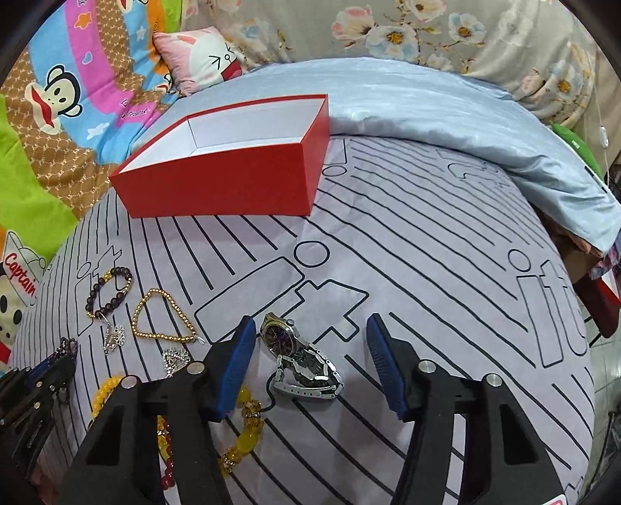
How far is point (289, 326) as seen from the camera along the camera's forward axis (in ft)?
0.399

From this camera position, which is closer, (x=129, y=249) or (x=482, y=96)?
(x=129, y=249)

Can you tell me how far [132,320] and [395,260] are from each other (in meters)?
0.203

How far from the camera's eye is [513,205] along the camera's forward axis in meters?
0.196

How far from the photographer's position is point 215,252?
0.180 m

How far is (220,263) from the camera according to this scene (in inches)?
6.76

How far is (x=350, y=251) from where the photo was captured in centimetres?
16.9

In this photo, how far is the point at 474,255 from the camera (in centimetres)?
15.5

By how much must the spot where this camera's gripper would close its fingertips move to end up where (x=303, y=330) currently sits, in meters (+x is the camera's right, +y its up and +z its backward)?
(-0.006, -0.003, -0.006)

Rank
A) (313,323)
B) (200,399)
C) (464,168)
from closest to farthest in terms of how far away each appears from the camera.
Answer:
(200,399), (313,323), (464,168)

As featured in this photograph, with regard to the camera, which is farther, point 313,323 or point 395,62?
point 395,62

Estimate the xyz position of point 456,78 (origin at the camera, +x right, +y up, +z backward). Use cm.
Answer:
(58.9, 74.6, -62.7)

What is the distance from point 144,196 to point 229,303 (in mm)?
164

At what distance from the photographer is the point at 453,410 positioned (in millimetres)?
52

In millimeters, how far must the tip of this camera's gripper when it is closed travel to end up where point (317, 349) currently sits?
12

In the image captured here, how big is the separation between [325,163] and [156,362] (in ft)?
0.814

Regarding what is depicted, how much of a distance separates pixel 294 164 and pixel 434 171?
0.559ft

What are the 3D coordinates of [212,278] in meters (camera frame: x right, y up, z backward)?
(-0.073, -0.013, -0.164)

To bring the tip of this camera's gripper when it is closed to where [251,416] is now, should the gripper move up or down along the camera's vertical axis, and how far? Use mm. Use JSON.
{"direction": "down", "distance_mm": 43}

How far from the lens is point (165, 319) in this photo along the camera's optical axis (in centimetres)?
14.4

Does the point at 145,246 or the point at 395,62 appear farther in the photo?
the point at 395,62

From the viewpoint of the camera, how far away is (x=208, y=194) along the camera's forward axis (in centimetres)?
19.0

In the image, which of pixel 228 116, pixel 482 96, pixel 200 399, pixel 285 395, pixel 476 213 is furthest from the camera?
pixel 482 96

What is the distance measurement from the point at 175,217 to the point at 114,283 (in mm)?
94

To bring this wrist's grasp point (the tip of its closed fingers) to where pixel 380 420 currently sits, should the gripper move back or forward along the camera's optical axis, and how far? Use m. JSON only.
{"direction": "back", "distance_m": 0.031}

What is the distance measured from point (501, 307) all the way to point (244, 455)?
181 millimetres

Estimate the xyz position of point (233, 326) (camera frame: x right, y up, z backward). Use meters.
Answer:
(-0.049, -0.040, -0.139)
